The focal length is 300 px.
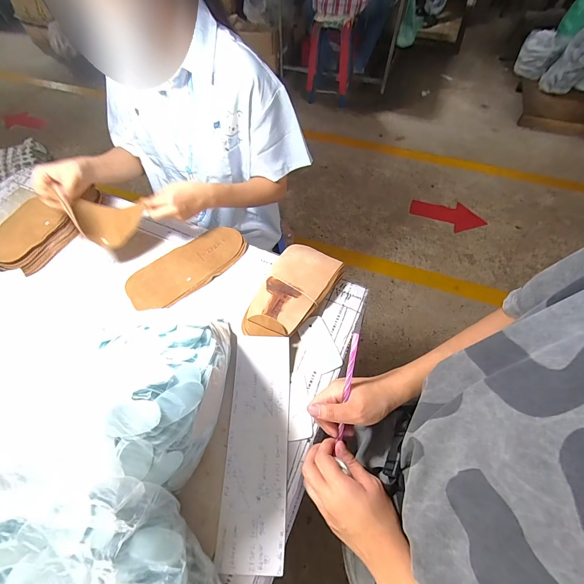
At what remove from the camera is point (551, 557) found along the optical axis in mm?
188

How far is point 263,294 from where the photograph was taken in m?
0.572

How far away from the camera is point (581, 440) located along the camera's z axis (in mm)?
196

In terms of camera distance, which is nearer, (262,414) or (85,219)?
(262,414)

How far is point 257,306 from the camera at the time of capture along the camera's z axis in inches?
21.83

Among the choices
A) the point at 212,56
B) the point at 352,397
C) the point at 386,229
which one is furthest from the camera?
the point at 386,229

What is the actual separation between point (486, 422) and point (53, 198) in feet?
2.447

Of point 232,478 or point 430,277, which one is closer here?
point 232,478

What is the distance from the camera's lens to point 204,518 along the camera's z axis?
414mm

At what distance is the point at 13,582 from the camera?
0.293 m

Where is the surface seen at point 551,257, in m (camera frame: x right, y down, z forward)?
(1.557, -0.208, 1.773)

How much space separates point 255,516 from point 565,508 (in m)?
0.363

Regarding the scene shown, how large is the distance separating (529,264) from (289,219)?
1.475 metres

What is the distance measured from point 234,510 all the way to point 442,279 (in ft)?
5.313

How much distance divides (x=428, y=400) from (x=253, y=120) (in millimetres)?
678

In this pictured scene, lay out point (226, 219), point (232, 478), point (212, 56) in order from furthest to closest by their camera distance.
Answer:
point (226, 219) → point (212, 56) → point (232, 478)

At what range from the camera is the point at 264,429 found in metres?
0.471

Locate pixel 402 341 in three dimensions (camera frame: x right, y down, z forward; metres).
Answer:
(0.564, 0.252, 1.512)

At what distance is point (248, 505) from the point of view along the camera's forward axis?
42.2 centimetres

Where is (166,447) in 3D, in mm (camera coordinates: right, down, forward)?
(-134, 165, 315)

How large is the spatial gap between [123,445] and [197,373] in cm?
9.6

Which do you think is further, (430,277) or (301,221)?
(301,221)

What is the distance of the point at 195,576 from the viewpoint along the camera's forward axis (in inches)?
13.01
